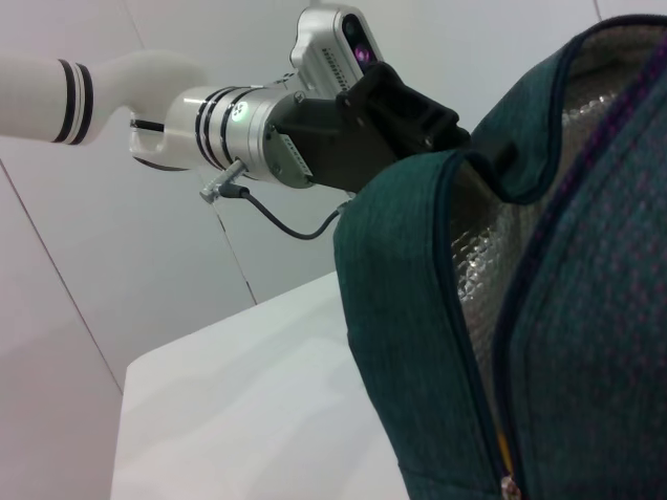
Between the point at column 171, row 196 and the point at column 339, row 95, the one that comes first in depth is the point at column 339, row 95.
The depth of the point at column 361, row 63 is 39.8 cm.
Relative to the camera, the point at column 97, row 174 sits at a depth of 133.6 cm.
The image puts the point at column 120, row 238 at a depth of 137.8 cm.
